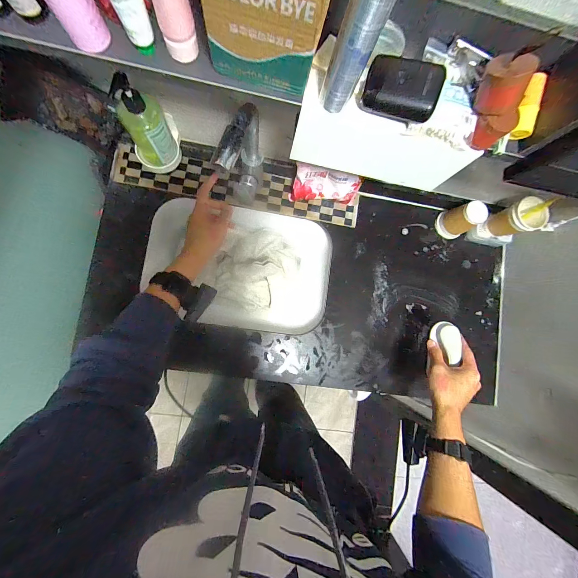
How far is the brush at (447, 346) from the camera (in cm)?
55.3
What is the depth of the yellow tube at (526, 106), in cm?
31.9
